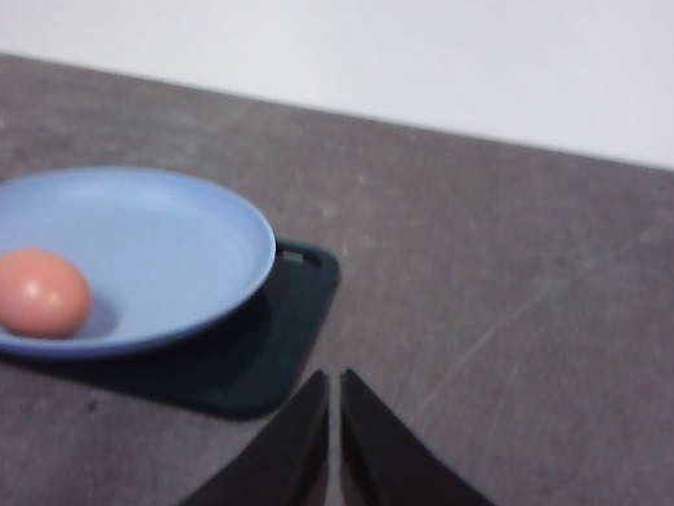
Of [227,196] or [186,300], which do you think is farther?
[227,196]

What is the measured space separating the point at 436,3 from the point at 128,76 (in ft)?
1.292

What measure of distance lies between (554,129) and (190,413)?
582 millimetres

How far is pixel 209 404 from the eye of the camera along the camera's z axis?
0.922ft

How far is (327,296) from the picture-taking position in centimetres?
37.2

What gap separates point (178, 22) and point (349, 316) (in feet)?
1.711

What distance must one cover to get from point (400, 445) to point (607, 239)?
0.483 meters

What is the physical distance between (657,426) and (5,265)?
34.8 cm

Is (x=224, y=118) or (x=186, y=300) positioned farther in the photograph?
(x=224, y=118)

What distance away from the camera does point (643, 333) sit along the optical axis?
0.395 metres

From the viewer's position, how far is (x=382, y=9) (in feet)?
2.211

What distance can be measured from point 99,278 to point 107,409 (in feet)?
0.335

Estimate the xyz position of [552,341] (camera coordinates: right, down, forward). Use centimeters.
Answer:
(13.7, 5.6, 37.4)

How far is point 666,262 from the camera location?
0.490m

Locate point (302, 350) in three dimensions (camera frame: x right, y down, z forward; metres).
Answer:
(-0.019, 0.054, 0.322)

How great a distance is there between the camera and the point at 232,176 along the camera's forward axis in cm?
52.6

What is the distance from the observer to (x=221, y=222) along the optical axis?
405 millimetres

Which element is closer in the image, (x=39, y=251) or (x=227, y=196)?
(x=39, y=251)

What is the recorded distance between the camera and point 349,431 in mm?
97

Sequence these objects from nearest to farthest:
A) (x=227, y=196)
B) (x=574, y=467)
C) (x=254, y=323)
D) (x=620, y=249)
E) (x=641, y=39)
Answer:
(x=574, y=467)
(x=254, y=323)
(x=227, y=196)
(x=620, y=249)
(x=641, y=39)

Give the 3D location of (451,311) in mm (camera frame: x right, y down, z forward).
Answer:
(76, 39, 387)

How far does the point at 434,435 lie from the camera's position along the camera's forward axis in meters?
0.292

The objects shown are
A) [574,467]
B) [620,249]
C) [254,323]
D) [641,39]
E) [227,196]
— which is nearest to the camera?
[574,467]
